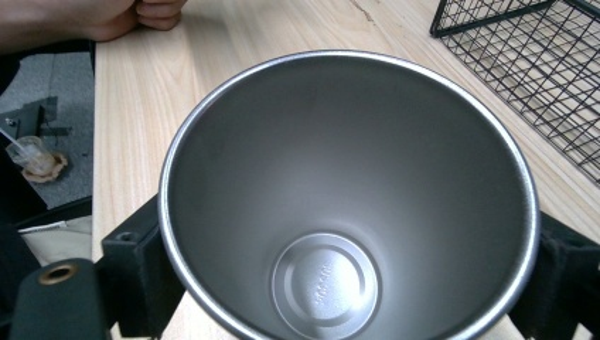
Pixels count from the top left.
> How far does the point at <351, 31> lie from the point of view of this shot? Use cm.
about 29.8 cm
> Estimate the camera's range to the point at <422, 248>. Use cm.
about 9.4 cm
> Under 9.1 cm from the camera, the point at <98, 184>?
no
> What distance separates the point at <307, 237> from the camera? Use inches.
about 5.0 in
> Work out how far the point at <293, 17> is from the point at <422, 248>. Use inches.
about 11.3 in
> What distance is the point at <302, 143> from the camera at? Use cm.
about 10.3 cm
